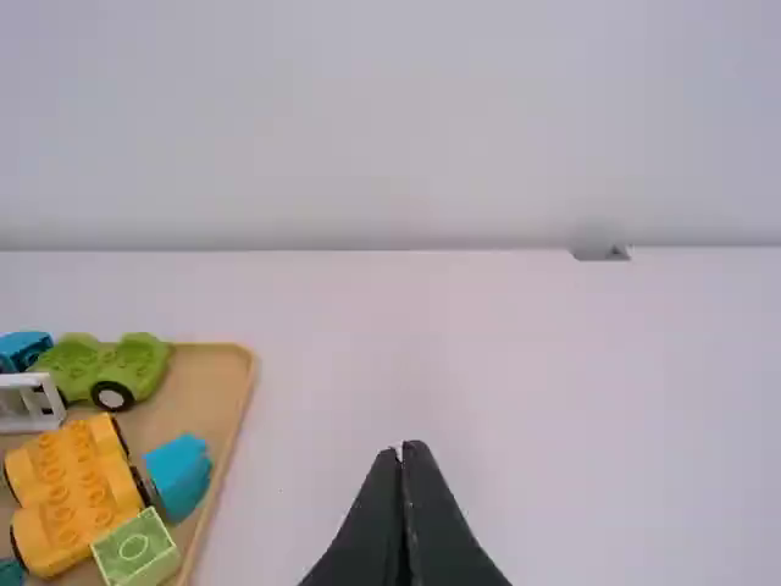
1. In the unaltered camera image, is the pale green block located at (136, 548) to the left or right of the gripper?
left
2. To push the tan tray located at (186, 381) out of the shot without it ever being centred, should the camera turn left or right?
right
